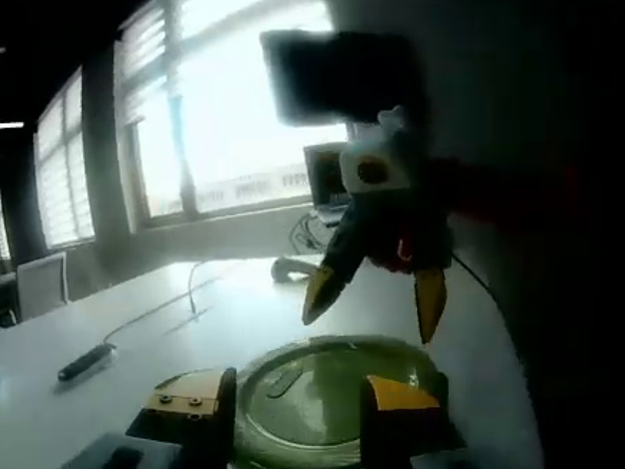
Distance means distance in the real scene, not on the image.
[request] How far is point (212, 26) located from point (521, 369)? Use a full sentence.
[reply] The direct distance between point (212, 26) and point (521, 369) works out to 215.2 cm.
[request] Which one is more in the foreground, point (247, 360) or point (521, 369)? Tell me briefly.
[reply] Depth-wise, of point (247, 360) and point (521, 369), the nearer is point (521, 369).
[request] Can you estimate how far point (111, 406) is from point (238, 208)? Use a full sentence.
[reply] The segment joining point (238, 208) and point (111, 406) has a length of 150.7 cm.
